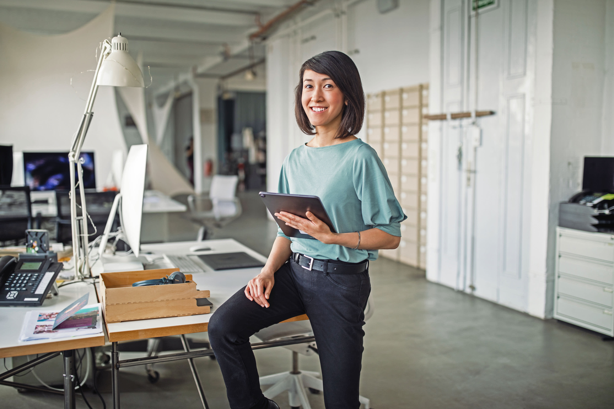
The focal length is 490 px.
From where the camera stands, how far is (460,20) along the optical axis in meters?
4.25

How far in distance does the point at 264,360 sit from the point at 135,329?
5.20ft

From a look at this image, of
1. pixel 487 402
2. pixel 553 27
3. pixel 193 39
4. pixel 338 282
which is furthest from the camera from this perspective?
pixel 193 39

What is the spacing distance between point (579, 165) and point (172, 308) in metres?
3.30

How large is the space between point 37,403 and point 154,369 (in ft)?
1.87

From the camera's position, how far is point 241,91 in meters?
15.4

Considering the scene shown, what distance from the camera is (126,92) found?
6449mm

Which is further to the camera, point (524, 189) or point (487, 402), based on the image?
point (524, 189)

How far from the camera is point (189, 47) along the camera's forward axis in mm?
11023

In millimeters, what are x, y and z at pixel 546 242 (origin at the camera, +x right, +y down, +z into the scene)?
(1741, 279, 3566)

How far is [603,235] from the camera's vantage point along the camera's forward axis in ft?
10.6

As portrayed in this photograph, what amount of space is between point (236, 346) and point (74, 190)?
1.12m

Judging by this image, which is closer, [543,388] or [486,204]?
[543,388]

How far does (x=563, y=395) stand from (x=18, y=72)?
18.9 feet

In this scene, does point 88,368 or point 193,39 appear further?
point 193,39

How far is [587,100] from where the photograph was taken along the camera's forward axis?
12.0 feet

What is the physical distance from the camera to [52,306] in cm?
168

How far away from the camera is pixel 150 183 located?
820 cm

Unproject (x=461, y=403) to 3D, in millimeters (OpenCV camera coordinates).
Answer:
(755, 975, 2398)

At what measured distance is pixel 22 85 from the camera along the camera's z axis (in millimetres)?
5316

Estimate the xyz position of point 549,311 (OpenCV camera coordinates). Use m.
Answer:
(1.80, 0.80, 3.64)

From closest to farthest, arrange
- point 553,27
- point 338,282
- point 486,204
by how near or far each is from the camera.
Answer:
point 338,282, point 553,27, point 486,204

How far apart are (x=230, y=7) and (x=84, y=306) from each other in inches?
276
